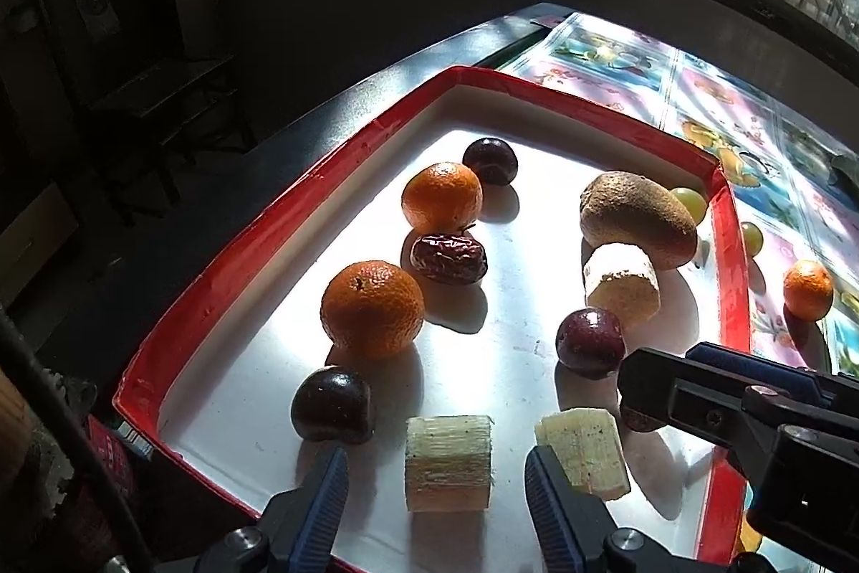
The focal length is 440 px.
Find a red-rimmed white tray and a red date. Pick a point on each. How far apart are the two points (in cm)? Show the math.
Red-rimmed white tray: pixel (208, 387), depth ≈ 15.5 cm
Red date: pixel (443, 257), depth ≈ 17.7 cm
Difference across the image ≈ 10.5 cm
Depth difference = 17.7 - 15.5 = 2.2 cm
Distance = sqrt(difference across the image^2 + depth difference^2) = sqrt(10.5^2 + 2.2^2) = 10.7 cm
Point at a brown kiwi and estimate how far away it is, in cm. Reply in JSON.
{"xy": [622, 206], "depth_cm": 17.9}
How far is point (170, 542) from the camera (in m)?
0.122
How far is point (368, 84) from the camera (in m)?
0.302
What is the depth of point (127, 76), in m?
1.009
